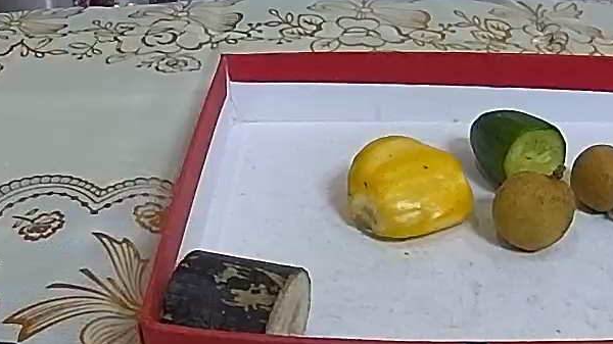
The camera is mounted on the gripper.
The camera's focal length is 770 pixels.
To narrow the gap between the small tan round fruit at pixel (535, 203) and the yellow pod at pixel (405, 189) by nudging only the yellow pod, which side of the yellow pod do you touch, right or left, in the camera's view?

left

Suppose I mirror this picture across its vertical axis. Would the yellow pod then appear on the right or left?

left

